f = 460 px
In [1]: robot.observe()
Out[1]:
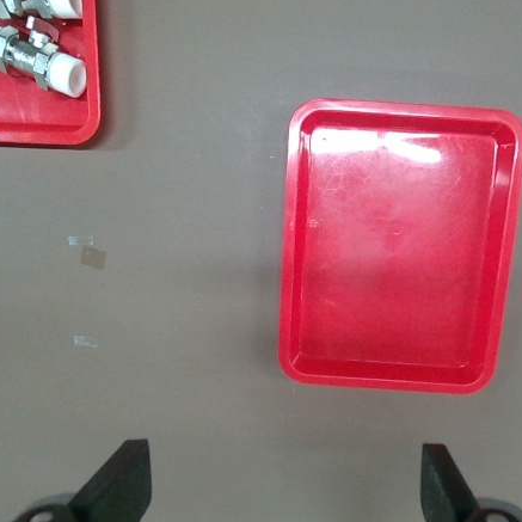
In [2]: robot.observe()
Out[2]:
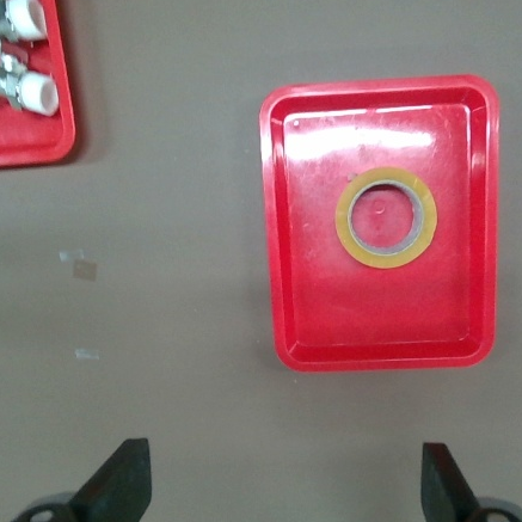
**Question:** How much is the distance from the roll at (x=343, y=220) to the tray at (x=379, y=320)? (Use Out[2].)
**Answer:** 136 millimeters

